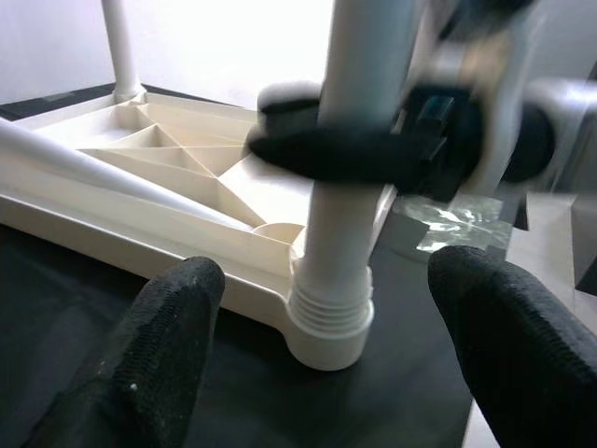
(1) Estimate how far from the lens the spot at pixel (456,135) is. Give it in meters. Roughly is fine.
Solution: Roughly 0.18m.
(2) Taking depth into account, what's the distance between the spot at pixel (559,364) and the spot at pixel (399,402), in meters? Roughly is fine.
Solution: Roughly 0.21m.
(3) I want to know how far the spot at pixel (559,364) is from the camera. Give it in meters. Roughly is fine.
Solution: Roughly 0.06m.
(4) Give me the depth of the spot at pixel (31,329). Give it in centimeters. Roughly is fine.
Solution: Roughly 27cm.
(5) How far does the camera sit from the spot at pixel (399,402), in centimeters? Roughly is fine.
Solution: Roughly 24cm.
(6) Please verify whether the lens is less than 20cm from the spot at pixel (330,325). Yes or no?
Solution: No.
